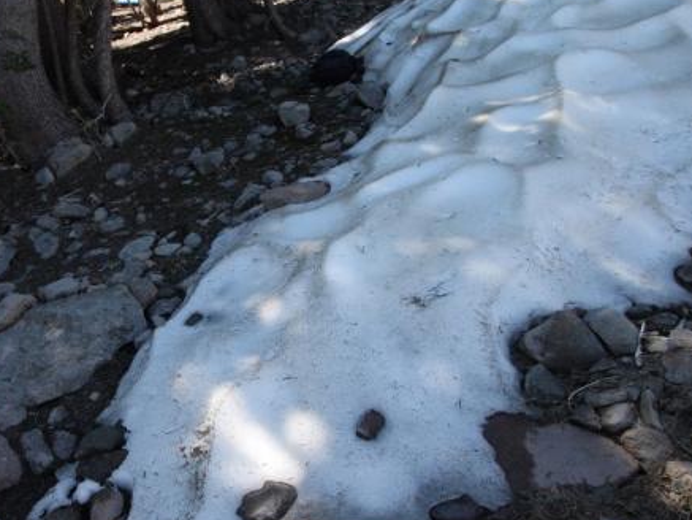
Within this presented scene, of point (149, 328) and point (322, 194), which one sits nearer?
point (149, 328)

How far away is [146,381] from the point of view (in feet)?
9.40

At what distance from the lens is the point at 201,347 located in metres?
2.92

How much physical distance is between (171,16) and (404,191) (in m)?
14.6

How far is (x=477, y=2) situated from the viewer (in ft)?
18.0

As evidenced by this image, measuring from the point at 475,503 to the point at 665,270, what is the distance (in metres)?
1.44

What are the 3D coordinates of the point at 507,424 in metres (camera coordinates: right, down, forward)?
(0.56, 0.59, 2.44)

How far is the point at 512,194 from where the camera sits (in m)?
3.29

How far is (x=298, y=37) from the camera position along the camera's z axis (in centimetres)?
777

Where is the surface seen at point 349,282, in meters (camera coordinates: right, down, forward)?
(0.00, 0.11, 2.98)

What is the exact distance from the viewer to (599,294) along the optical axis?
114 inches

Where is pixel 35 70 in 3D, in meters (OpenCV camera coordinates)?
(-2.69, -1.65, 5.25)

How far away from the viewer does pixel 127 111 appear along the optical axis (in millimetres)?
5894

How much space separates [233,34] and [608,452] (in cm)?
740

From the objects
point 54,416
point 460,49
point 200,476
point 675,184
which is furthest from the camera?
point 460,49

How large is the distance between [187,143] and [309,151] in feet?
3.94

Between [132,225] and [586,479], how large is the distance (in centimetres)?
321

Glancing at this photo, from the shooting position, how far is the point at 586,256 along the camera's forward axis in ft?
9.91

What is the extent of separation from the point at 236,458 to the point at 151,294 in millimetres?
1438

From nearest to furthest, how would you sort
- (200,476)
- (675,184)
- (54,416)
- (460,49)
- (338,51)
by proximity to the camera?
(200,476), (54,416), (675,184), (460,49), (338,51)

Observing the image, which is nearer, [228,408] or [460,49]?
[228,408]

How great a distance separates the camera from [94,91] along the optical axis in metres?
6.50
